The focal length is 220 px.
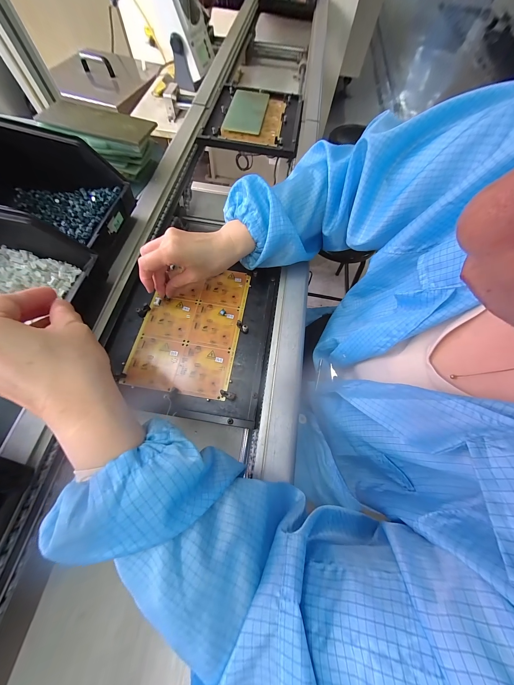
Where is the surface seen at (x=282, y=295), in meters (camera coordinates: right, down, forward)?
(0.041, -0.076, 0.350)

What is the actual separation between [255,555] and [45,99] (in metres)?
0.794

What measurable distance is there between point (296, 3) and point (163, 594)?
6.083ft

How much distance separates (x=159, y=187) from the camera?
0.441 meters

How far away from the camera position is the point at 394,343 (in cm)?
23.0

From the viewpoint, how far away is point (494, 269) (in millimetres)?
77

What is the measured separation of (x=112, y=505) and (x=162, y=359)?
0.200 metres

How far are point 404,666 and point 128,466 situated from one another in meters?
0.178

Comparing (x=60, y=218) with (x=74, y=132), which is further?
(x=74, y=132)

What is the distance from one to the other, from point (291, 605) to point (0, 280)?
0.448m

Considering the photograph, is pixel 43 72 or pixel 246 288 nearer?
pixel 246 288

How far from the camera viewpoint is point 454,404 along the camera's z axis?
159mm

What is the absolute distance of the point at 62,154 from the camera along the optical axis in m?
0.328

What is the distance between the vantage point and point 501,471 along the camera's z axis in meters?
0.120

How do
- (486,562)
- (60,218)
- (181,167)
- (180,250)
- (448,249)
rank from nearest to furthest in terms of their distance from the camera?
(486,562) < (448,249) < (180,250) < (60,218) < (181,167)

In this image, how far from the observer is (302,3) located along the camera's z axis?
96.5 centimetres

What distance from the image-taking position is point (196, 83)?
2.637 feet

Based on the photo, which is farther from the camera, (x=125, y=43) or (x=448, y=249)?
(x=125, y=43)

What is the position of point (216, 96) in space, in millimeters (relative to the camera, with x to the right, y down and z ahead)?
(-110, -674, 596)

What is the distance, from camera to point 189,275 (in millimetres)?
301

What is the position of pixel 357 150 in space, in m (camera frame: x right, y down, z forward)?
(0.115, -0.221, 0.250)

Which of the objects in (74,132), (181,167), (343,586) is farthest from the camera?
(181,167)

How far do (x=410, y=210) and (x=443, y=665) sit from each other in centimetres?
33.0
